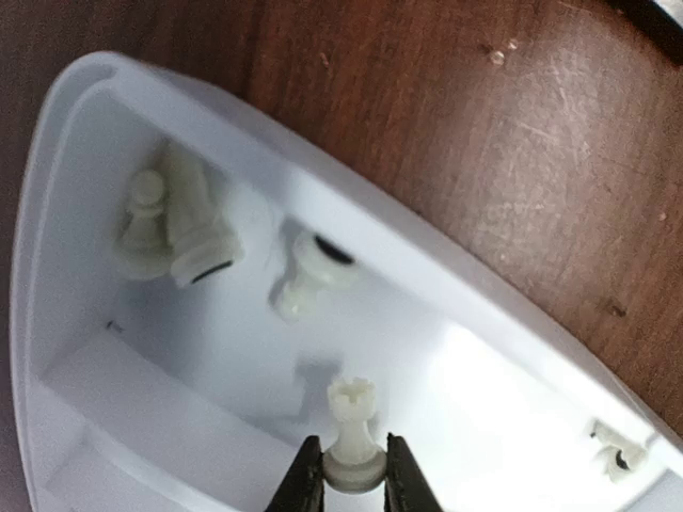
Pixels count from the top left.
range to point x=565, y=56: 7 cm.
point x=281, y=289 z distance from camera: 9 cm.
extra camera distance point x=263, y=465 compared to point x=463, y=159: 2 cm.
point x=391, y=387–point x=319, y=274 distance: 4 cm.
camera depth of point x=391, y=387: 10 cm.
distance point x=463, y=159 to point x=281, y=289: 5 cm.
